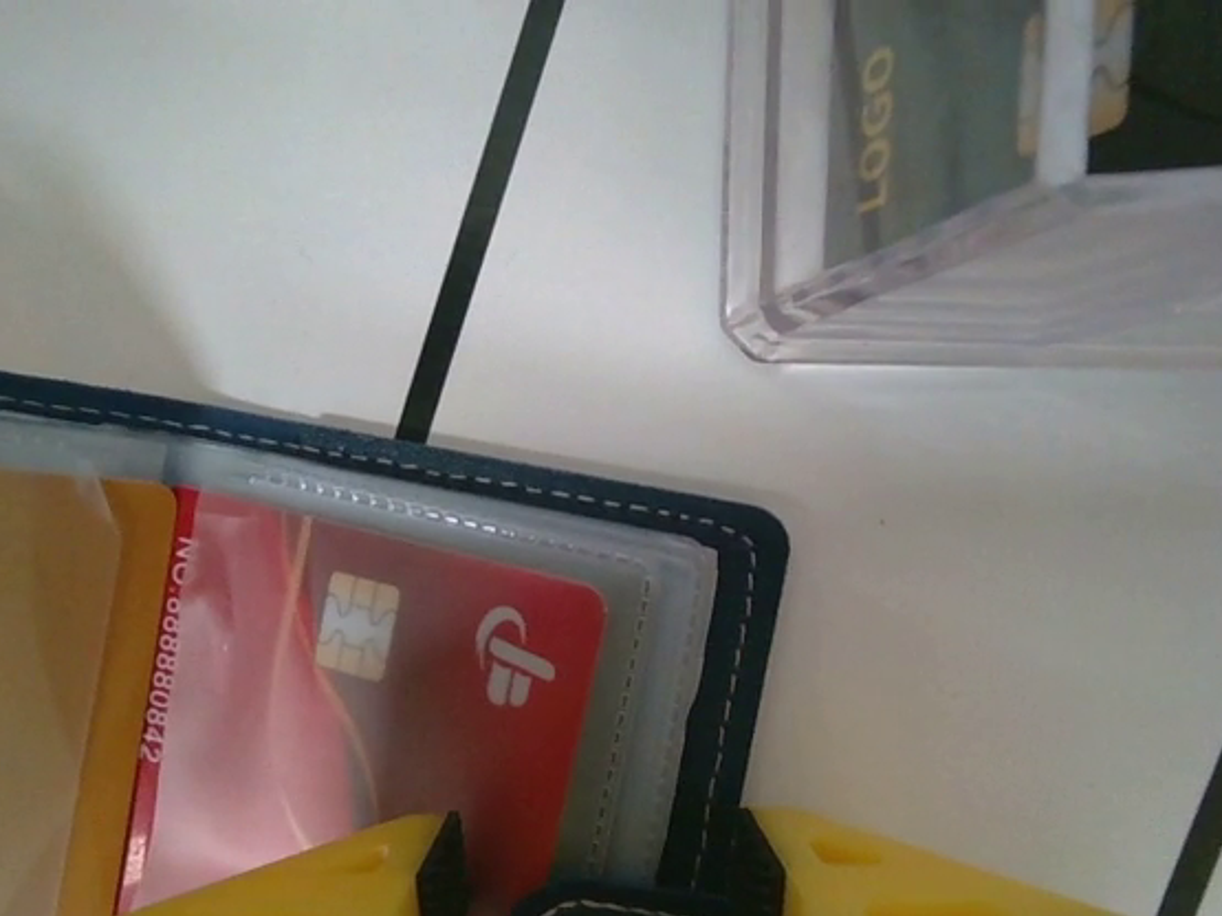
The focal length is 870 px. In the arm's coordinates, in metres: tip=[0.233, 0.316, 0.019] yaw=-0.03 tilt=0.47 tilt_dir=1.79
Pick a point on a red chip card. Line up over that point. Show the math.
Red chip card: at (384, 683)
Spot straight below the gripper: (599, 858)
Error right in the picture ≈ -0.023 m
Error up in the picture ≈ 0.019 m
Picture right, in the arm's axes = (cos(yaw), sin(yaw)) = (cos(-0.03), sin(-0.03)) = (1.000, -0.030)
Picture up, in the arm's axes = (-sin(yaw), cos(yaw)) = (0.030, 1.000)
Move = error right · picture right + error up · picture up = -0.023 · (1.000, -0.030) + 0.019 · (0.030, 1.000) = (-0.022, 0.020) m
New position = tip + move = (0.233, 0.316) + (-0.022, 0.020) = (0.211, 0.336) m
Length of the move = √((-0.022)² + 0.020²) = 0.030 m
Lined up already (within 0.02 m)? 0.030 ≥ 0.02, so no
